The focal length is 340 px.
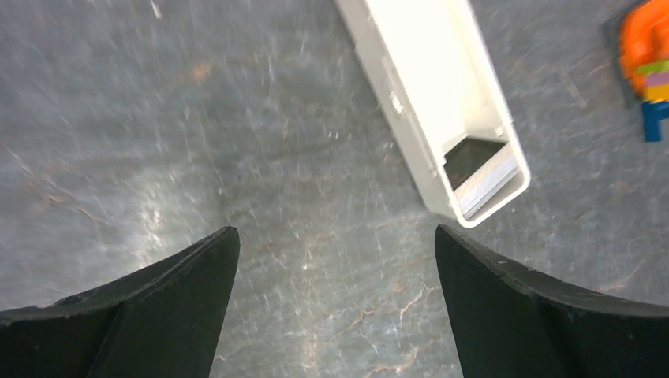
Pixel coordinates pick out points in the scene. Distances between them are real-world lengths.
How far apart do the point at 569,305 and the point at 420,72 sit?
334 mm

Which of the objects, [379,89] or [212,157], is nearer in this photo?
[212,157]

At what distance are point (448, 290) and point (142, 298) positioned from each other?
10.2 cm

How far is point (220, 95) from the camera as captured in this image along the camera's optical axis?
29.8 centimetres

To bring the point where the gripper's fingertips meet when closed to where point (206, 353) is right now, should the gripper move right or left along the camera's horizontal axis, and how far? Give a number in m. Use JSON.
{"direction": "left", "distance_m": 0.042}

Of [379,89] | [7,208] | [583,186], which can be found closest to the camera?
[7,208]

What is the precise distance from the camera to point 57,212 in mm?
259

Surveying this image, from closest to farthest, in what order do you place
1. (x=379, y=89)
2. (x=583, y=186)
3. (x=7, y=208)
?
(x=7, y=208) < (x=379, y=89) < (x=583, y=186)

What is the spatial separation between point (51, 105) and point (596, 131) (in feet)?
2.017

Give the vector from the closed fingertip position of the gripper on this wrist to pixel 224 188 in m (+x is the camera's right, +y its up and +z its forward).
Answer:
(-0.100, 0.020, 0.152)

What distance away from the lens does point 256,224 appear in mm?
312

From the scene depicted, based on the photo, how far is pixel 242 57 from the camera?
0.994ft

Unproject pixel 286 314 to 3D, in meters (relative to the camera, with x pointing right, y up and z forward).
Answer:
(-0.051, -0.119, 0.325)

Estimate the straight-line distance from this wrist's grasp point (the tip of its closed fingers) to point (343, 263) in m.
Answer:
0.202

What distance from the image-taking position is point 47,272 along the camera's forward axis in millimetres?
258

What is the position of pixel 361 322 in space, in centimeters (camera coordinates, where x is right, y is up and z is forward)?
(2.3, -13.7, 35.3)

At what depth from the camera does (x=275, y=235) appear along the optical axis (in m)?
0.319

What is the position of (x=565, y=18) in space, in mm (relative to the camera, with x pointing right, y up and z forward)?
(296, 226, 443)

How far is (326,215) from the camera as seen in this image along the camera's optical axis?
33.5 centimetres

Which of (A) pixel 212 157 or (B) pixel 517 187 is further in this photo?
(B) pixel 517 187

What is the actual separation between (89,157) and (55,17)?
10.7 centimetres

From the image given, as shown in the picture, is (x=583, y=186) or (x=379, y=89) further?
(x=583, y=186)

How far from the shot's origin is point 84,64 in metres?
0.262

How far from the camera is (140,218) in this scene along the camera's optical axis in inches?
10.98

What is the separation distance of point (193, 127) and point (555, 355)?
0.294m

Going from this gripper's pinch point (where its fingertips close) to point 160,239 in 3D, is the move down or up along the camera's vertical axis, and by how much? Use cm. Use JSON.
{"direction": "down", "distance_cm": 2.3}

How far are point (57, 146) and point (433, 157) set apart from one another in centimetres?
30.4
